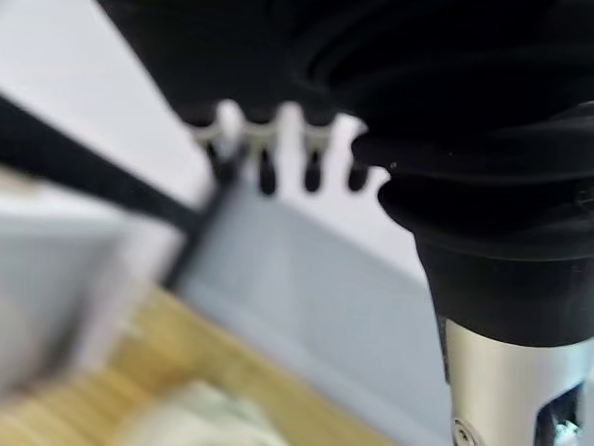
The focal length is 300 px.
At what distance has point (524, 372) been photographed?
0.071 m

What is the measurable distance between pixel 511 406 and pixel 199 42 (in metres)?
0.120

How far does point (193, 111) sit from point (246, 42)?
1.87 inches

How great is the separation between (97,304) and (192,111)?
0.702 ft

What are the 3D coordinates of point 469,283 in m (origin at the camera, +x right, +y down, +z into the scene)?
(0.041, 0.014, 0.071)

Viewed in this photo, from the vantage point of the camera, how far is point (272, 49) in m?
0.071

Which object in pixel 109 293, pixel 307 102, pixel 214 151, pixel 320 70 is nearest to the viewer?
pixel 320 70

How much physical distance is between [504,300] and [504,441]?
0.049 m

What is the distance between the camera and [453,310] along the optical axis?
7.8 centimetres

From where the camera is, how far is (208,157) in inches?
5.99

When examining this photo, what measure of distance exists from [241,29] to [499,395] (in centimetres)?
10.9

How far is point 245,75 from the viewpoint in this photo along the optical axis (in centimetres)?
8.5

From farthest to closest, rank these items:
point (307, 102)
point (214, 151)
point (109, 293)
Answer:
1. point (109, 293)
2. point (214, 151)
3. point (307, 102)

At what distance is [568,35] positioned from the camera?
0.043m

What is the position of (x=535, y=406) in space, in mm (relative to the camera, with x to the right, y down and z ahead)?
(61, 47, 73)

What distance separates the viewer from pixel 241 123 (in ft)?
0.495

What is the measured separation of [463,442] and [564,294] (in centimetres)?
6.7

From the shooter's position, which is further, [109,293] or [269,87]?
[109,293]

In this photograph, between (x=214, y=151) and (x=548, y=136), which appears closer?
(x=548, y=136)

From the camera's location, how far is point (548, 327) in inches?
2.54

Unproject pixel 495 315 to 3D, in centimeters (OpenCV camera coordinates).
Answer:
(4.6, 2.2, 6.9)

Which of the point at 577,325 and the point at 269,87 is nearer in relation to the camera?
the point at 577,325

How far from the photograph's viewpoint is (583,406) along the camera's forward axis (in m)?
0.077
